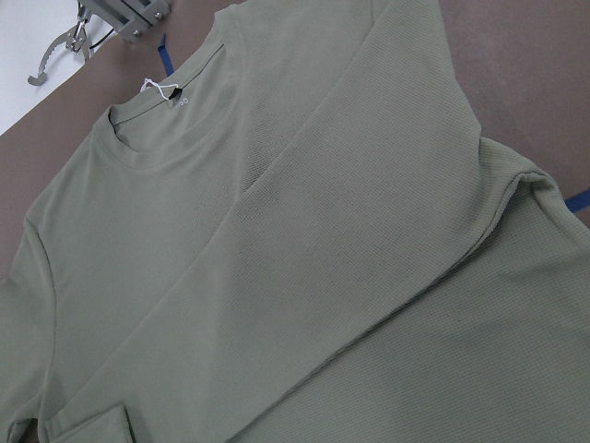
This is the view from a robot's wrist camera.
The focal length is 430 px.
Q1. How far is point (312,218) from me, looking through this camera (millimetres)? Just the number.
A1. 352

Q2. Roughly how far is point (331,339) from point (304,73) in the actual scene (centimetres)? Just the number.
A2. 23.3

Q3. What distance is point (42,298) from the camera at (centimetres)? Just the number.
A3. 47.8

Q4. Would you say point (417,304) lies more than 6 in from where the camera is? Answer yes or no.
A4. Yes.

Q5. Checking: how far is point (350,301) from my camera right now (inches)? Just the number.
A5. 12.7

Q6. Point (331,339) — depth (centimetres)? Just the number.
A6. 32.4

